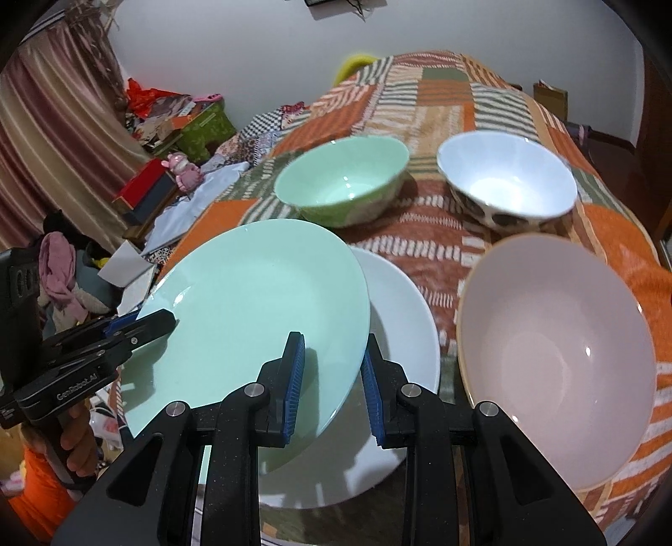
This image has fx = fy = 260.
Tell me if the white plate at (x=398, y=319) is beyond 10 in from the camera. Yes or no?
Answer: no
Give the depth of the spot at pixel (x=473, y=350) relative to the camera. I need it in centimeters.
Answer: 11.0 cm
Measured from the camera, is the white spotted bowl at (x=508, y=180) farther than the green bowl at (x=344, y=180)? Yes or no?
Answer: no
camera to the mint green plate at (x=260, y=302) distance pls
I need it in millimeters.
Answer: 153 mm
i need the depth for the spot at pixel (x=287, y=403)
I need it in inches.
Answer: 3.0 in
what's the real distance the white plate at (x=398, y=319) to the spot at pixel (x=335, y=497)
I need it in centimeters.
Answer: 11.2 cm
